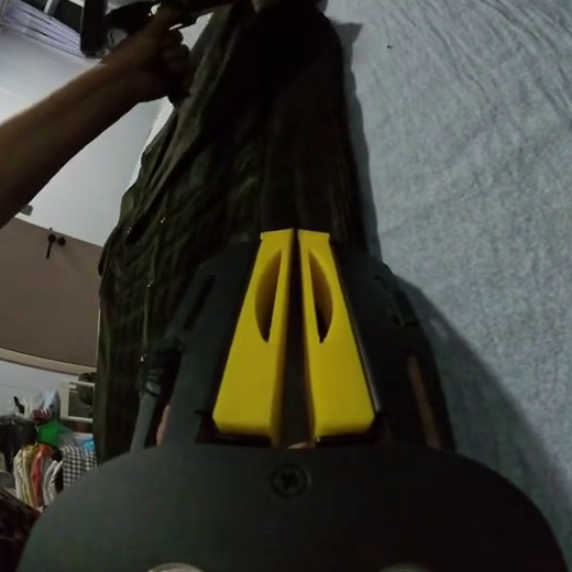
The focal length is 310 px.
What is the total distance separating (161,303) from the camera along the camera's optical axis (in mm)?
318

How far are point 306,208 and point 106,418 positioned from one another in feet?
1.626

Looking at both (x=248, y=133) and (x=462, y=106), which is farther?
(x=248, y=133)

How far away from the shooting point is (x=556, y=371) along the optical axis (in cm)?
7.6

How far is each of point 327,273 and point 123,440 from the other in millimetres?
405

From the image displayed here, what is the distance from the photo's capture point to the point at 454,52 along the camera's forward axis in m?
0.120

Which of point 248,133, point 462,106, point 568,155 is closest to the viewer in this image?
point 568,155

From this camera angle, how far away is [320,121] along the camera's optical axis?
17.8 centimetres

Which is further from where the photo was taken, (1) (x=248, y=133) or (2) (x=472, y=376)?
(1) (x=248, y=133)

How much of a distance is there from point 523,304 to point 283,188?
150 mm

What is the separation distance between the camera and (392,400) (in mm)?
66

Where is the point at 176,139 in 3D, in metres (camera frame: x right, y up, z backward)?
(-0.171, 0.220, -0.417)

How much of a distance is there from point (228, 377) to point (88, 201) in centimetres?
301.2

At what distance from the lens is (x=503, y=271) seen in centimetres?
9.7

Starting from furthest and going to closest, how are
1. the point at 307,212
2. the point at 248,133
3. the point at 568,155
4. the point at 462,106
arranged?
the point at 248,133 > the point at 307,212 > the point at 462,106 > the point at 568,155

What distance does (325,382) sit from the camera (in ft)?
0.232

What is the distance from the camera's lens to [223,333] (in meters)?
0.081

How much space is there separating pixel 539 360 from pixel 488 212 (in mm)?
60

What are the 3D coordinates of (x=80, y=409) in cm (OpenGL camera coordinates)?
(-123.4, -77.6, -155.9)

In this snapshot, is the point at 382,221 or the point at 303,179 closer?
the point at 382,221

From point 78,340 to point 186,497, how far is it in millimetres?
2268

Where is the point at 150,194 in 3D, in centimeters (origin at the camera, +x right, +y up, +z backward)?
(-22.3, 14.4, -45.6)

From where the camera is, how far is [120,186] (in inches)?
102.72
